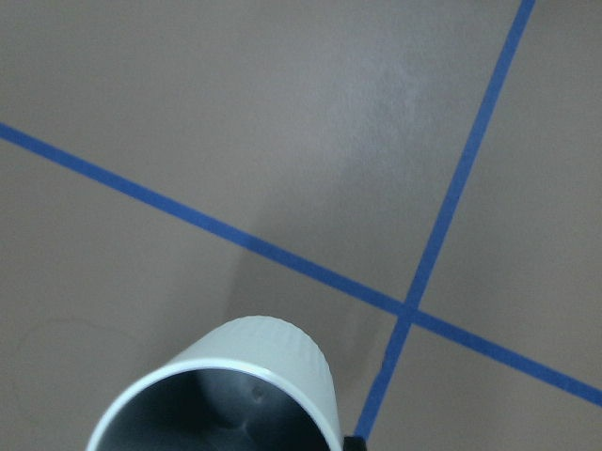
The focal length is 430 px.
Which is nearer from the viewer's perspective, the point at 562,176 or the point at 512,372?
the point at 512,372

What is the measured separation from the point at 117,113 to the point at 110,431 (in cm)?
23.9

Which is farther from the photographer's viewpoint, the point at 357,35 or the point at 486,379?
the point at 357,35

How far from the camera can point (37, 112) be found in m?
0.31

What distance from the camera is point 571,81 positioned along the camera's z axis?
320 mm

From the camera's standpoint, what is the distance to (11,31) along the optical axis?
1.051 ft

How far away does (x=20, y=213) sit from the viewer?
0.29 meters

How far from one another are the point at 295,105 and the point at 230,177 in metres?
0.07

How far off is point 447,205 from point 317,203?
0.09 meters

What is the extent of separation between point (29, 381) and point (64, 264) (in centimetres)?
7.6

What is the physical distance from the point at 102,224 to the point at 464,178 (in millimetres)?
251

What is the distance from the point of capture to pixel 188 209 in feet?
0.98

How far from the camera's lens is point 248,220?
0.30 metres

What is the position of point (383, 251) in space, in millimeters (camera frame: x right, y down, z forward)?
(55, 19, 296)

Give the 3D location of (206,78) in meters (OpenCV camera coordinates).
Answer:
(-0.070, -0.106, 0.316)

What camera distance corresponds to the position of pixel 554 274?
0.29 metres

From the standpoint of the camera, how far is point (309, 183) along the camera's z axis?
30.3cm

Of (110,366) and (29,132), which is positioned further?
(29,132)

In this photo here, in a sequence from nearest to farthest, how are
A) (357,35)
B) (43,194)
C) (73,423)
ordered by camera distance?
(73,423), (43,194), (357,35)

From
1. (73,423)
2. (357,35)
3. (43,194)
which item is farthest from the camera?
(357,35)

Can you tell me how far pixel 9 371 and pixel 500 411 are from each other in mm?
316

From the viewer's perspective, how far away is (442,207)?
0.991 ft

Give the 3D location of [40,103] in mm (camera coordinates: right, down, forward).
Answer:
(-187, -86, 311)
